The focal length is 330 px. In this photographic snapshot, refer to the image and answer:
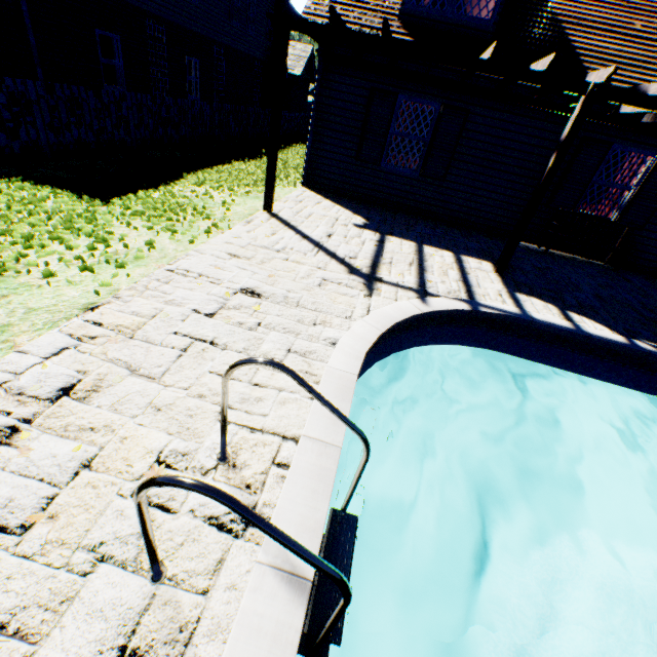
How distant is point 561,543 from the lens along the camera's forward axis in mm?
4805

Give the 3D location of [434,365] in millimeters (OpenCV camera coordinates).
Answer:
(1746, 616, 5398)

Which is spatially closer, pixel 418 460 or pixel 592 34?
pixel 418 460

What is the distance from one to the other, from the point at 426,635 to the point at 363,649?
74 centimetres

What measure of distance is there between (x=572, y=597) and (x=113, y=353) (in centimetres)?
611

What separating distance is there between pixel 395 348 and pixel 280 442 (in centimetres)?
268

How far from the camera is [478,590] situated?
4.09m

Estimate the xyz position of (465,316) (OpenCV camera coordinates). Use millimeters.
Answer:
(2039, -176, 4887)

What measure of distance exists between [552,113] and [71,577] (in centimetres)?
1055

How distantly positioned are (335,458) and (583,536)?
203 inches

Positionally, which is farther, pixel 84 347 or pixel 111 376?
pixel 84 347

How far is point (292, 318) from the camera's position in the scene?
3717 millimetres

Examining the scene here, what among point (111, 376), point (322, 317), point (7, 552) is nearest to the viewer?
point (7, 552)

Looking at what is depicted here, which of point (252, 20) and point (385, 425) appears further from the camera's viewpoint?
point (252, 20)

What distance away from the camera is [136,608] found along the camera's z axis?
59.4 inches

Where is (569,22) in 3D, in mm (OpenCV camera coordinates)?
(5450, -6938, 7438)

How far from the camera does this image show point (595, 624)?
4.04 m

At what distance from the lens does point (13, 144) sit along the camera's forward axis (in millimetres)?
6359

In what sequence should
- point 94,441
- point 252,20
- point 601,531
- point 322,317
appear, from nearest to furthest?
1. point 94,441
2. point 322,317
3. point 601,531
4. point 252,20

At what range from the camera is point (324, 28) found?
511 cm

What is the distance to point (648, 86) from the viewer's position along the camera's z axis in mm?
4855

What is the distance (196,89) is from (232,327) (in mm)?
17886

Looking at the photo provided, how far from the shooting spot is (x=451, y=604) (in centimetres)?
392
